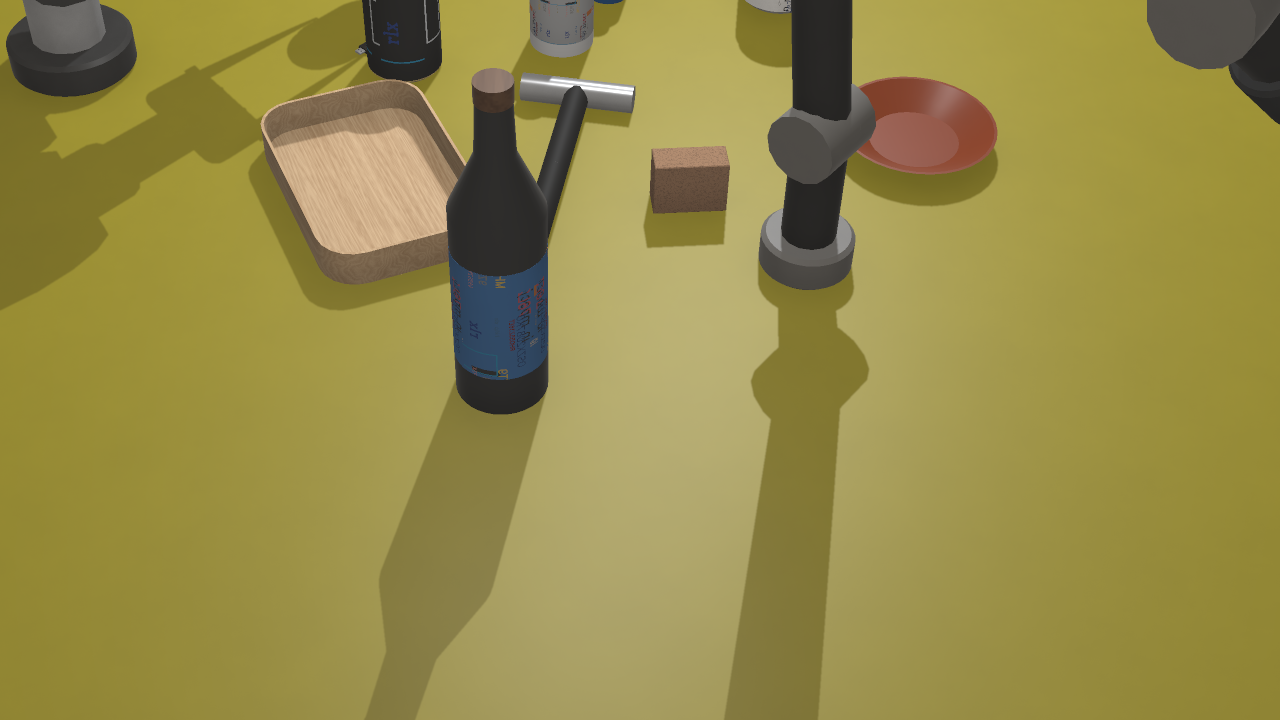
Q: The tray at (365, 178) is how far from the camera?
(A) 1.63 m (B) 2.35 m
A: A
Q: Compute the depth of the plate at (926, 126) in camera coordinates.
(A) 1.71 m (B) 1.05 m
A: A
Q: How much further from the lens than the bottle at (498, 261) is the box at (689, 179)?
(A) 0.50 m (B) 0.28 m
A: B
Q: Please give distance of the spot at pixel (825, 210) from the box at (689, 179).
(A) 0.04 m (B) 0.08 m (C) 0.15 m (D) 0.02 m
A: C
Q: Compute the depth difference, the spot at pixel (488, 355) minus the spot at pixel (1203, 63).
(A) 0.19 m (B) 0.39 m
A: B
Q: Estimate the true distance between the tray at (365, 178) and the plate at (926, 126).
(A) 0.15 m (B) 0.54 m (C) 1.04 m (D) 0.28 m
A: B
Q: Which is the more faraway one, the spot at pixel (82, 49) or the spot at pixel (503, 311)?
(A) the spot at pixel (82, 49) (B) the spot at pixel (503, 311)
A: A
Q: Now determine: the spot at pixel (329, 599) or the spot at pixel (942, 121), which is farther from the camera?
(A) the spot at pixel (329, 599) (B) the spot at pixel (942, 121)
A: B
